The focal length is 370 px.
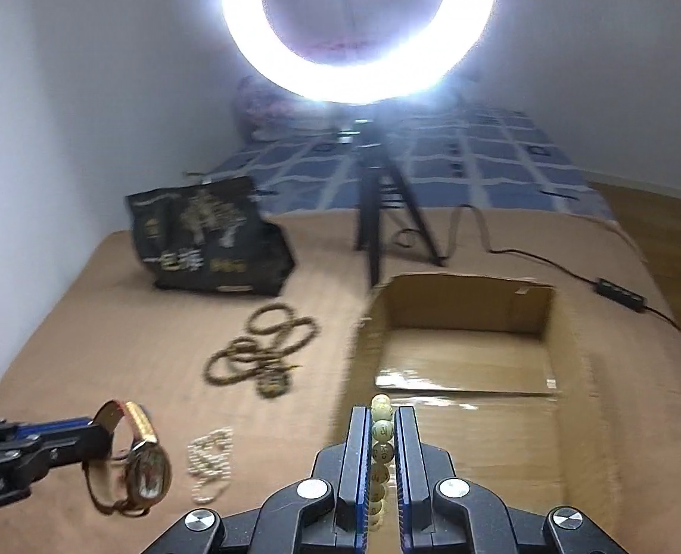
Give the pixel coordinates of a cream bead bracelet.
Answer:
(381, 433)

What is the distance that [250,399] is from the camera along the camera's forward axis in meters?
0.33

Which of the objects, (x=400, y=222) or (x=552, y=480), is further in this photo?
(x=400, y=222)

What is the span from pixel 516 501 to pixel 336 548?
0.701 ft

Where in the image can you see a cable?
[616, 287]

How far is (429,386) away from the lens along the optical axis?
0.972ft

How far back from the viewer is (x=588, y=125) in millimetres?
1267

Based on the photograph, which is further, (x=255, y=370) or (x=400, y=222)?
(x=400, y=222)

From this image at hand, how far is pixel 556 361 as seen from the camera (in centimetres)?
27.3

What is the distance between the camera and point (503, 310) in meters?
0.32

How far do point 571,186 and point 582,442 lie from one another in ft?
2.04

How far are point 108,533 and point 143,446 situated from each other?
0.21 m

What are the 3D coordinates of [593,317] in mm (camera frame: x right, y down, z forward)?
(279, 38, 335)

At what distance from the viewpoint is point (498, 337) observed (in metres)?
0.33

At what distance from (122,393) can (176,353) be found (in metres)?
0.08

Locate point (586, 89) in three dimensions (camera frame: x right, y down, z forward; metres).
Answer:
(1.016, -0.860, 1.174)

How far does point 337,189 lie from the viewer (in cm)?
72.6

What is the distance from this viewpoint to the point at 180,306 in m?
0.47

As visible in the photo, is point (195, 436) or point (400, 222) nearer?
point (195, 436)

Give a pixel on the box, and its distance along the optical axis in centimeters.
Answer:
(468, 356), 31.6 centimeters
